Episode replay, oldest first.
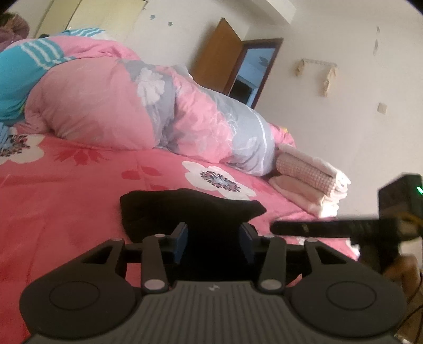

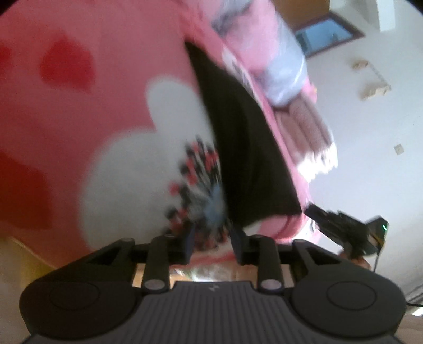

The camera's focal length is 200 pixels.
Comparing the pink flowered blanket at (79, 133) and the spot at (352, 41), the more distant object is the spot at (352, 41).
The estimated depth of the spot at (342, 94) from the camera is 5ft.
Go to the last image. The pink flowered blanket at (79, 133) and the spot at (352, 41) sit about 9ft from each other.
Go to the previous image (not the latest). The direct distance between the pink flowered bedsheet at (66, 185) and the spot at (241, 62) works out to 10ft.
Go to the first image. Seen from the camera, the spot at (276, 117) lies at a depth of 7ft.
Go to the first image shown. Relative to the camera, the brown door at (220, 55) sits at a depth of 8ft.
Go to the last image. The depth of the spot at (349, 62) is 5ft.
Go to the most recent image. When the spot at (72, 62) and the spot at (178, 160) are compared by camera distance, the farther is the spot at (178, 160).
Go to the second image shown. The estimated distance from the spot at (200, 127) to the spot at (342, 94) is 7ft.
